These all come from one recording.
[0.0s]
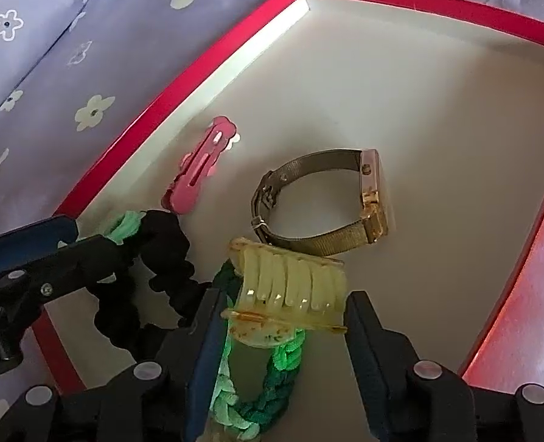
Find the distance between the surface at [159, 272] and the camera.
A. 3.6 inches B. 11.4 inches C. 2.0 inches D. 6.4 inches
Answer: D
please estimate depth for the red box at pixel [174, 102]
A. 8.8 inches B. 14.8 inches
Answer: A
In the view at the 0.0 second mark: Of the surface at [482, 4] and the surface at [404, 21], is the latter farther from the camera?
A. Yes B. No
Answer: A
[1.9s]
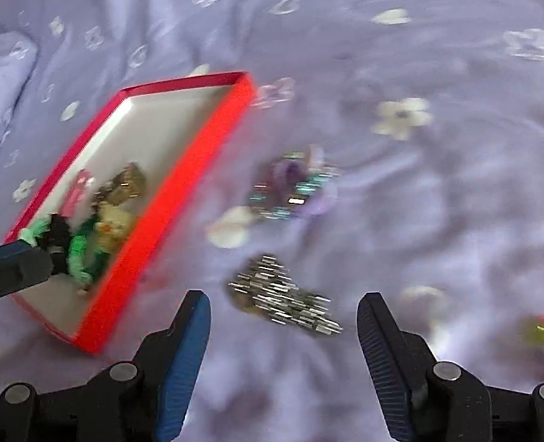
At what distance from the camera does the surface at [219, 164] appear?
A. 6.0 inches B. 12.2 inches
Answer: B
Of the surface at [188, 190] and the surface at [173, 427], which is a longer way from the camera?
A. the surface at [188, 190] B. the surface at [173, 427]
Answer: A
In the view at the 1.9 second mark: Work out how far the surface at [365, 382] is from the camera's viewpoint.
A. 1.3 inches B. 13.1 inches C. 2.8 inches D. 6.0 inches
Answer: D
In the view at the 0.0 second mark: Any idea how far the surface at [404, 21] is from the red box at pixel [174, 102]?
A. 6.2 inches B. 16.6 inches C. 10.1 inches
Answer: A
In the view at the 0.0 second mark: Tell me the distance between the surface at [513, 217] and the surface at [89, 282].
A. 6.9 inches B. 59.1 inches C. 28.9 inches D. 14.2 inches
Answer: A
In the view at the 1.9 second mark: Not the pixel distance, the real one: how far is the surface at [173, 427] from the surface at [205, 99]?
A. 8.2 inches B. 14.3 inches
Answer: B
